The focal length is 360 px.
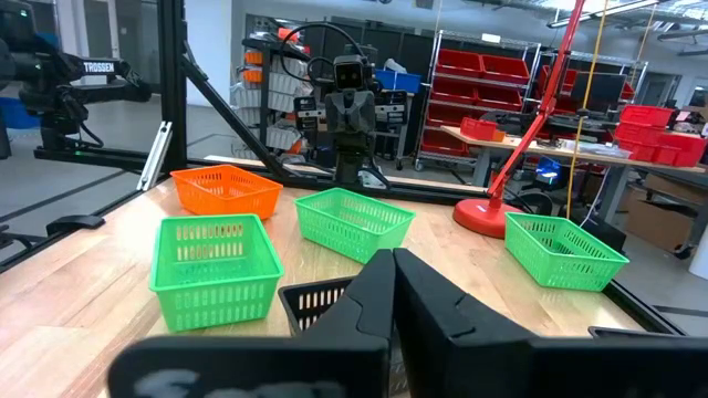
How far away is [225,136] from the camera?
3.885 metres

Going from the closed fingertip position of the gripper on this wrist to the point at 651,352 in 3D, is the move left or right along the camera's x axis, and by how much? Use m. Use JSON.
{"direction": "right", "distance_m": 0.018}

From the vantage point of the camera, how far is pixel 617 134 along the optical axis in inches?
90.52

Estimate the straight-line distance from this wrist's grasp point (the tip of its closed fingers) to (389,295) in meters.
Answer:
0.036

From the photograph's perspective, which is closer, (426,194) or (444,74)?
(426,194)

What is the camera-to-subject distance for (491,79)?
11.163 ft

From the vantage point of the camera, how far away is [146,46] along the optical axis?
4.145 meters

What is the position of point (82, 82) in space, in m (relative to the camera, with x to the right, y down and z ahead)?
(-0.569, -0.247, 0.740)

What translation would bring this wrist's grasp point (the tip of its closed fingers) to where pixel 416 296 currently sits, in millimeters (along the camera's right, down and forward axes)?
(2, 2, -33)

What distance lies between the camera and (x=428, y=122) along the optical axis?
3.519 metres

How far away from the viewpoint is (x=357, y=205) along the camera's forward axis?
1.869 ft

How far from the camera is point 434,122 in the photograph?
352.4 centimetres

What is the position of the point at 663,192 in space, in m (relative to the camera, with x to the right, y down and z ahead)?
(2.369, -0.062, 2.732)

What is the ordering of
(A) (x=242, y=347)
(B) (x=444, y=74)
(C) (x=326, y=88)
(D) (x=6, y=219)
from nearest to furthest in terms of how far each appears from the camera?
(A) (x=242, y=347), (C) (x=326, y=88), (D) (x=6, y=219), (B) (x=444, y=74)

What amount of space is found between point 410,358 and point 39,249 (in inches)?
19.83

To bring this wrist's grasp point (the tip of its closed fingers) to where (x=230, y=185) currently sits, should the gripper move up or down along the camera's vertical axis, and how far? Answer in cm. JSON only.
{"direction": "up", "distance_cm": 4.6}

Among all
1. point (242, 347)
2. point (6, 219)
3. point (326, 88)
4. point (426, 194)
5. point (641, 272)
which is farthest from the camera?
point (641, 272)

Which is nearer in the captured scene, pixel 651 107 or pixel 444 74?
pixel 651 107

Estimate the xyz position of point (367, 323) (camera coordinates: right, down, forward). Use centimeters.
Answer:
(0.2, 2.1, 6.2)

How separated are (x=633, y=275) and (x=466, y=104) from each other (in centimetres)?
196.7

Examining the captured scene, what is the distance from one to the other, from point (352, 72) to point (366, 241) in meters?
0.280

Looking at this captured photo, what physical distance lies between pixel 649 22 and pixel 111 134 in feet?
18.491

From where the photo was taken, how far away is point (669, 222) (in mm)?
2692

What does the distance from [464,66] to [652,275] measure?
2281 mm

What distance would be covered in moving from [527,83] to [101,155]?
3555 mm

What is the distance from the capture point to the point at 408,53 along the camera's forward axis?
3.495 meters
